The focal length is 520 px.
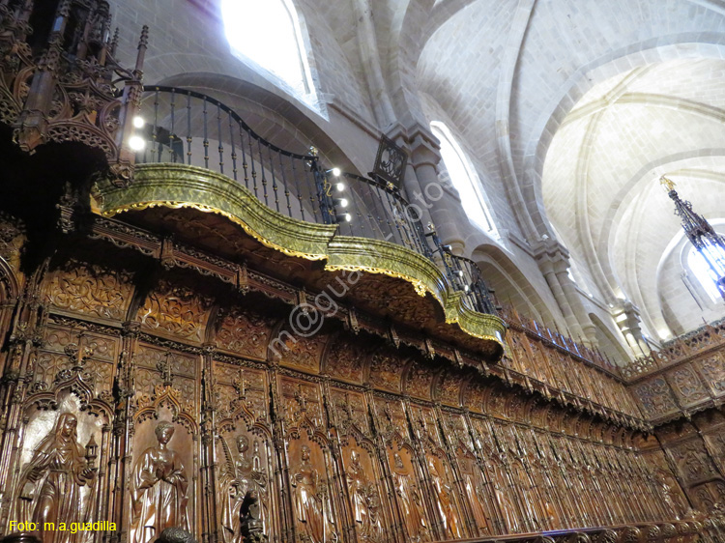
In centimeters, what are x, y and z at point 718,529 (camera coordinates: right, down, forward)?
(540, 392, 789)

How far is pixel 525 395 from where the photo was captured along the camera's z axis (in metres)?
9.71

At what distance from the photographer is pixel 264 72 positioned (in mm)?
9695

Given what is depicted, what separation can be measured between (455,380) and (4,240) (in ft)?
20.9

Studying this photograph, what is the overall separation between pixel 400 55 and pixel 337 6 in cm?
204

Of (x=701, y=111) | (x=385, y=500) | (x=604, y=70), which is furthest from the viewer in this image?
(x=701, y=111)

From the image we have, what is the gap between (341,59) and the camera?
13.1 m

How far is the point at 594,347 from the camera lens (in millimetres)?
14820

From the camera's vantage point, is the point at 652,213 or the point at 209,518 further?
the point at 652,213

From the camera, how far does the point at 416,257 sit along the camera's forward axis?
6426mm

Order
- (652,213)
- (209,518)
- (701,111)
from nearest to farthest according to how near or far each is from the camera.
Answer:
(209,518) < (701,111) < (652,213)

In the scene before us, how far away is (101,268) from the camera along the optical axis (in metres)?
4.65

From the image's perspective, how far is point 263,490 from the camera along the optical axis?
4.95m

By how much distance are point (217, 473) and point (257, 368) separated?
4.15 feet

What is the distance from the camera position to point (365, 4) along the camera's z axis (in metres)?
13.4

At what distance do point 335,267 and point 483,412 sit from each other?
452 cm

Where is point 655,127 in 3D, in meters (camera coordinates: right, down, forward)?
(13.05, -6.43, 23.16)

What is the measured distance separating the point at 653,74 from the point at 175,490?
23.6m

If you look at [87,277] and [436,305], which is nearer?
[87,277]

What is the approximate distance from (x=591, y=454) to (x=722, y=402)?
4.10 m

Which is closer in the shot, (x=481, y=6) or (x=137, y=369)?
(x=137, y=369)

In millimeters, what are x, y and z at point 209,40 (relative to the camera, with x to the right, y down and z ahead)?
(-2569, -3882, 8727)

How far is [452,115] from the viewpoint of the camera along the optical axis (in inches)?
735
